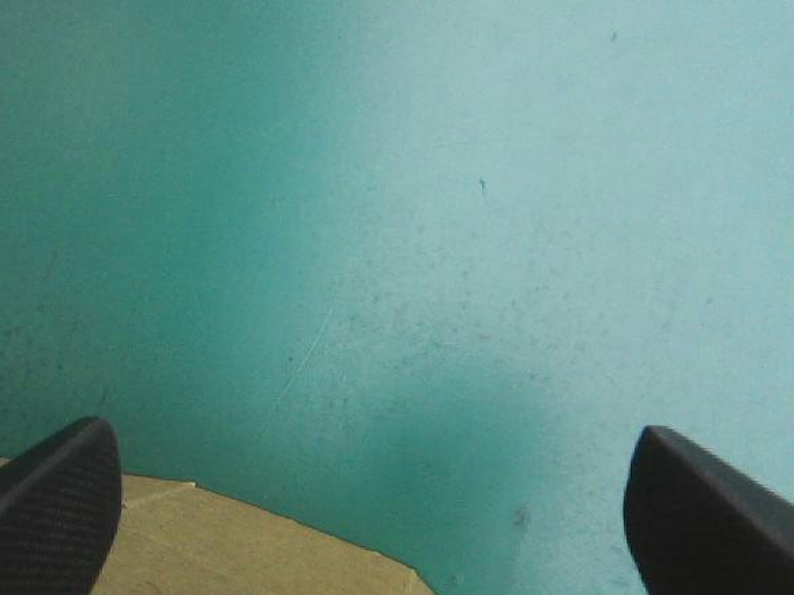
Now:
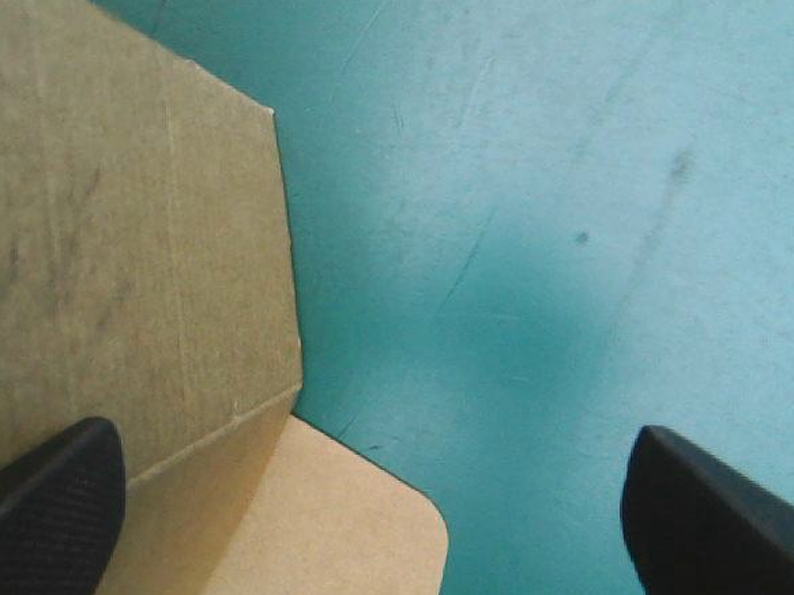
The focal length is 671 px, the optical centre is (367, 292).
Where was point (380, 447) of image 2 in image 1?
out of view
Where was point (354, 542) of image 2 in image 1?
out of view
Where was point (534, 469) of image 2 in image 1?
out of view
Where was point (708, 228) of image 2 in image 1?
[547, 568]
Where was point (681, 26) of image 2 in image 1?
[500, 411]
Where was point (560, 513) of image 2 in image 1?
out of view
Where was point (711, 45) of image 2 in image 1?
[524, 425]
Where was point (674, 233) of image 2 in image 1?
[522, 574]
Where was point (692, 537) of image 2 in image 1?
on the gripper
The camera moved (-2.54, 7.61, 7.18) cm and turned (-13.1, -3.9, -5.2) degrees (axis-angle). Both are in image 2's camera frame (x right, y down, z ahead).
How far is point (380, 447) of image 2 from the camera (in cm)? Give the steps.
In image 1: out of view, so can't triangulate
Depth ≈ 24.9 cm
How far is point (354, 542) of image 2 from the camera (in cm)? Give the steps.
In image 1: out of view, so can't triangulate
Depth ≈ 25.3 cm
